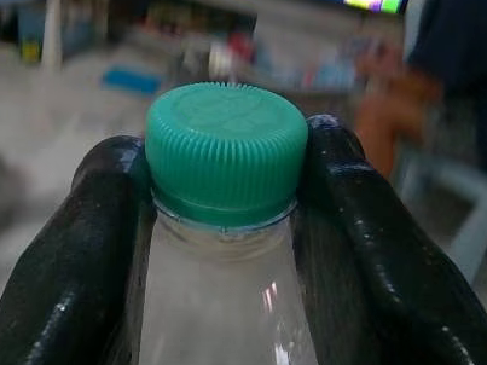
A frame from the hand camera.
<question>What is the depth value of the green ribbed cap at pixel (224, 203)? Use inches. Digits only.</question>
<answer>3.1</answer>
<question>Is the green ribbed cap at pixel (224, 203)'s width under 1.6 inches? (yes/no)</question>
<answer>Yes</answer>
